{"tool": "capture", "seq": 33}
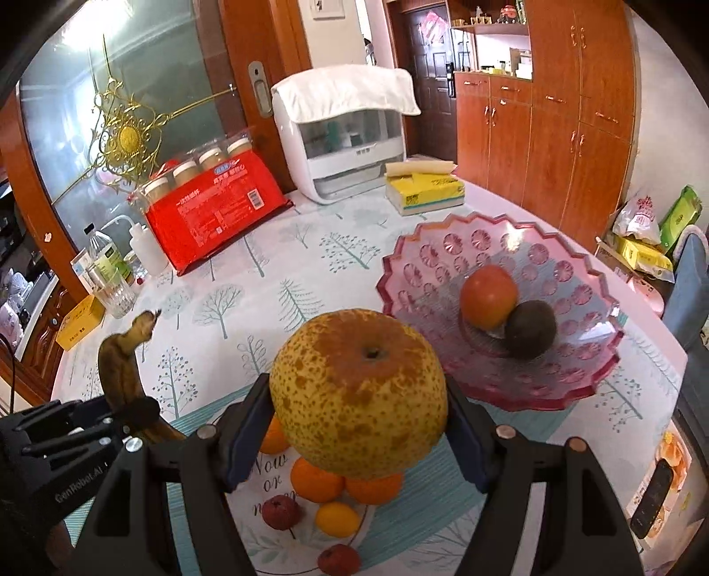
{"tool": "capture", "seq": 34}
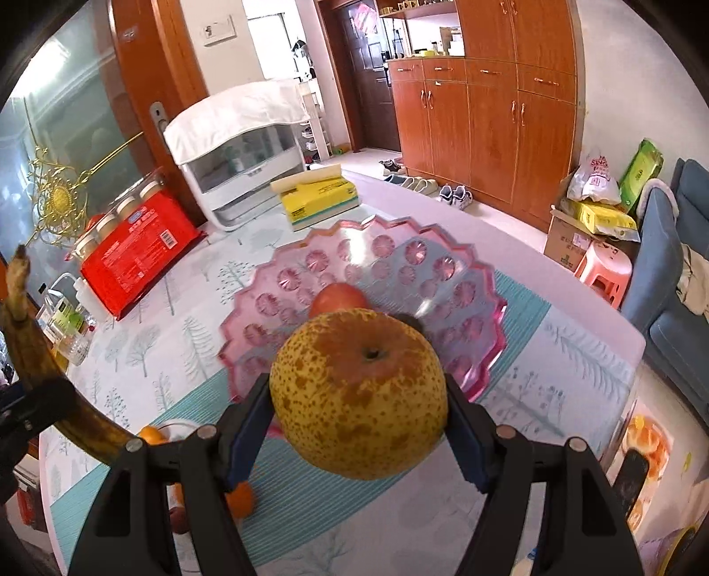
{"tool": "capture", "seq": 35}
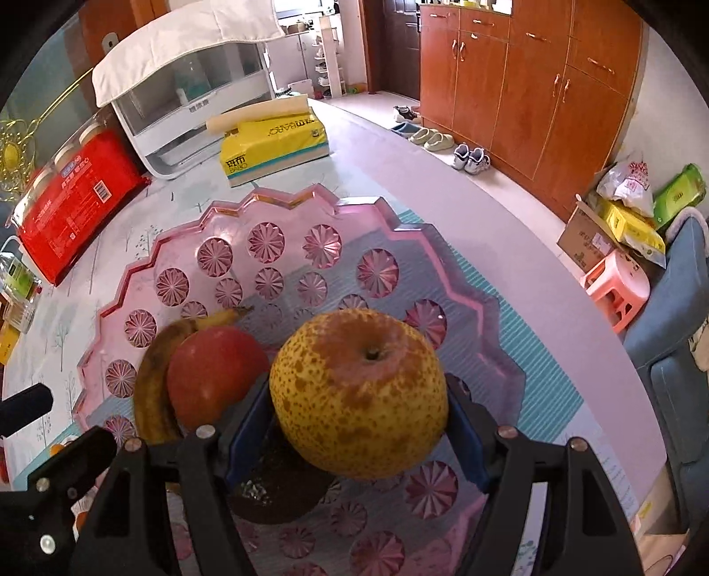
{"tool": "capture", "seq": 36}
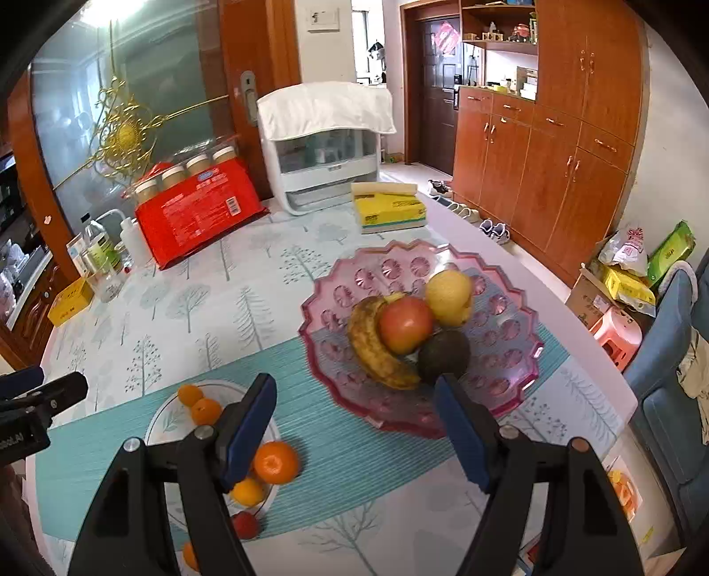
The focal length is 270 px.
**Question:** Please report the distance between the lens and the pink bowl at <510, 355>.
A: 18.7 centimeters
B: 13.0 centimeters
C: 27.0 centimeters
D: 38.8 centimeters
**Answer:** C

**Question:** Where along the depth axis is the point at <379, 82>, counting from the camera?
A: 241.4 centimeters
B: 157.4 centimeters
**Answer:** A

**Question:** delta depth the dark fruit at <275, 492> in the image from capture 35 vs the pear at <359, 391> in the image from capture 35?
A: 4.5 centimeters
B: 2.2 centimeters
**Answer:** B

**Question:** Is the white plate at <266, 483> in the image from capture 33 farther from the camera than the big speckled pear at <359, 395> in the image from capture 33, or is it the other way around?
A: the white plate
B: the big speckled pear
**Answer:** A

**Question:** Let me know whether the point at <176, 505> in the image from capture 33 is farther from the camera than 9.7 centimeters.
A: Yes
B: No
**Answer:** A

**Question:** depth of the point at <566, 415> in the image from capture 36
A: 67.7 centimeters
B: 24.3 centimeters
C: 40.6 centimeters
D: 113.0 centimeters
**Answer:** B

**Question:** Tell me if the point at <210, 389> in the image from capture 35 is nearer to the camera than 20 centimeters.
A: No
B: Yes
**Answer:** B

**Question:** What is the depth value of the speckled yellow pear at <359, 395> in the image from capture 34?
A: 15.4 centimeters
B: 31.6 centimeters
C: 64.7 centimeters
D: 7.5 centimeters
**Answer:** D

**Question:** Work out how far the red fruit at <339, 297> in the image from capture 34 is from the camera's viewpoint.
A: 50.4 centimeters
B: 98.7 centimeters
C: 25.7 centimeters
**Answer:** C

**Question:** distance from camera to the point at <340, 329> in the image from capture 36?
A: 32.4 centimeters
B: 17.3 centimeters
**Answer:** A

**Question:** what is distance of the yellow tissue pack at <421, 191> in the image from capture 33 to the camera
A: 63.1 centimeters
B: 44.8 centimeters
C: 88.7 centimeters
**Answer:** B

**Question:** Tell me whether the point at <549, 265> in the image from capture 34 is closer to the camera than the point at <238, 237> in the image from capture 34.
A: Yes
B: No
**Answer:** A

